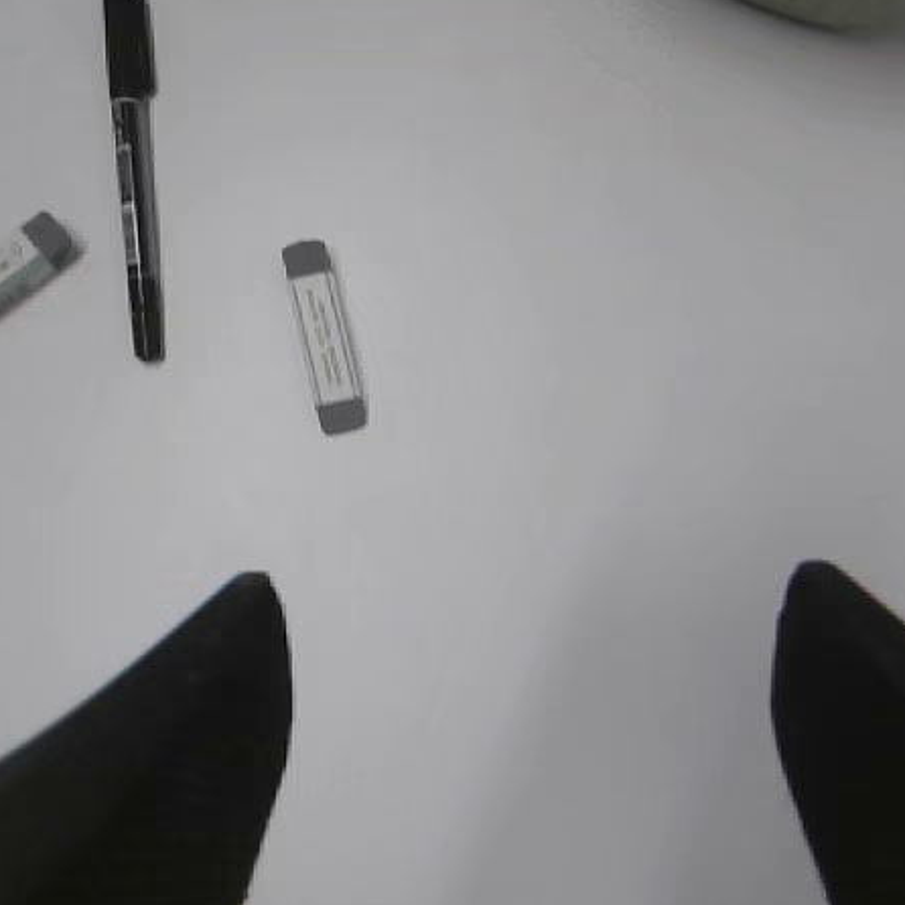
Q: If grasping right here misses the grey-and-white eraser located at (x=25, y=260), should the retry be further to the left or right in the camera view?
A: left
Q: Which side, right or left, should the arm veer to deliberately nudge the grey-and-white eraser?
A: left
